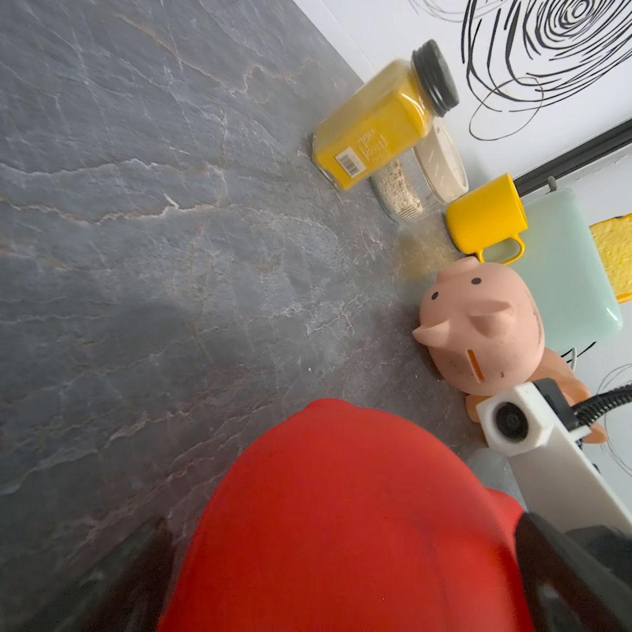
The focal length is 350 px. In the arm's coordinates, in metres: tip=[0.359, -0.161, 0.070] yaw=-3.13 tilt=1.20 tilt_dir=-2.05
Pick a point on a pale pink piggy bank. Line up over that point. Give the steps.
Pale pink piggy bank: pixel (479, 332)
Spot straight below the gripper: (341, 519)
Error right in the picture ≈ 0.184 m
Error up in the picture ≈ 0.125 m
Picture right, in the arm's axes = (cos(yaw), sin(yaw)) = (cos(-3.13), sin(-3.13)) = (-1.000, -0.012)
Picture up, in the arm's axes = (-sin(yaw), cos(yaw)) = (0.012, -1.000)
Move = error right * picture right + error up * picture up = 0.184 * (-1.000, -0.012) + 0.125 * (0.012, -1.000) = (-0.182, -0.127) m
Goal = tip + move = (0.359, -0.161) + (-0.182, -0.127) = (0.177, -0.288) m
Length of the move = sqrt((-0.182)^2 + (-0.127)^2) = 0.222 m
Lined up before the move (within 0.02 m)? 0.222 >= 0.02, so no
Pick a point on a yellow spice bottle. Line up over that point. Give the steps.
Yellow spice bottle: pixel (381, 124)
Spot straight below the gripper: (341, 519)
Error right in the picture ≈ 0.057 m
Error up in the picture ≈ 0.229 m
Picture right, in the arm's axes = (cos(yaw), sin(yaw)) = (cos(-3.13), sin(-3.13)) = (-1.000, -0.012)
Picture up, in the arm's axes = (-sin(yaw), cos(yaw)) = (0.012, -1.000)
Move = error right * picture right + error up * picture up = 0.057 * (-1.000, -0.012) + 0.229 * (0.012, -1.000) = (-0.054, -0.230) m
Goal = tip + move = (0.359, -0.161) + (-0.054, -0.230) = (0.305, -0.391) m
Length of the move = sqrt((-0.054)^2 + (-0.230)^2) = 0.236 m
Lined up before the move (within 0.02 m)? 0.236 >= 0.02, so no
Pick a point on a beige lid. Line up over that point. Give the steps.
Beige lid: pixel (436, 152)
Spot straight below the gripper: (341, 519)
Error right in the picture ≈ 0.135 m
Error up in the picture ≈ 0.271 m
Picture right, in the arm's axes = (cos(yaw), sin(yaw)) = (cos(-3.13), sin(-3.13)) = (-1.000, -0.012)
Picture up, in the arm's axes = (-sin(yaw), cos(yaw)) = (0.012, -1.000)
Move = error right * picture right + error up * picture up = 0.135 * (-1.000, -0.012) + 0.271 * (0.012, -1.000) = (-0.132, -0.273) m
Goal = tip + move = (0.359, -0.161) + (-0.132, -0.273) = (0.227, -0.434) m
Length of the move = sqrt((-0.132)^2 + (-0.273)^2) = 0.303 m
Lined up before the move (within 0.02 m)? 0.303 >= 0.02, so no
